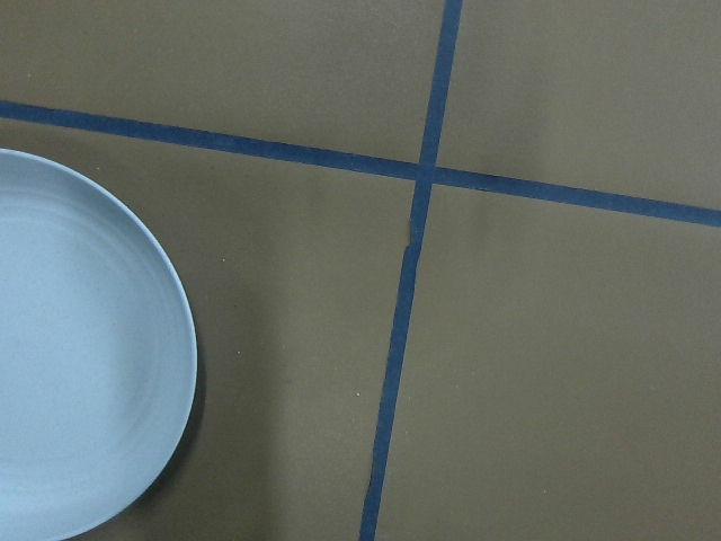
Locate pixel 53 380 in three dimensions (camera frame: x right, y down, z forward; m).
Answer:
(-0.187, 0.068, 0.315)

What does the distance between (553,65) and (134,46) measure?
24.7 centimetres

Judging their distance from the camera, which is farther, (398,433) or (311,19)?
(398,433)

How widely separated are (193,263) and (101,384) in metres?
0.092

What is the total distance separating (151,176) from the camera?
0.310 m

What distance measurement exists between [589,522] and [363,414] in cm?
16.6

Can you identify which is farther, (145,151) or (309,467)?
(309,467)

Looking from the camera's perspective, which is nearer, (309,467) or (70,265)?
(70,265)

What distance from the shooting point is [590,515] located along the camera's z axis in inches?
13.33

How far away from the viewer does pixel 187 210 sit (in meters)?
0.313

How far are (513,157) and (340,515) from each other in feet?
0.819

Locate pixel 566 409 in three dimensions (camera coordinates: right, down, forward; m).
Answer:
(0.130, 0.090, 0.332)

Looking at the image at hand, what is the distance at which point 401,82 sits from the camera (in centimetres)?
30.9

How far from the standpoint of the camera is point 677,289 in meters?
0.327

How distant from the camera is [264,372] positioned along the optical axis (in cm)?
32.4

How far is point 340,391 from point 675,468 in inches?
8.81

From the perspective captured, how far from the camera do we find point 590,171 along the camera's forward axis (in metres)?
0.318

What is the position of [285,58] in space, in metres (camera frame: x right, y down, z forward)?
(-0.045, -0.124, 0.306)

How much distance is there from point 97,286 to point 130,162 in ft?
0.250

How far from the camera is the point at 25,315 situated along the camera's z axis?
310 mm

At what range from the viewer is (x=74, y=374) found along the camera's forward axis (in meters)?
0.315
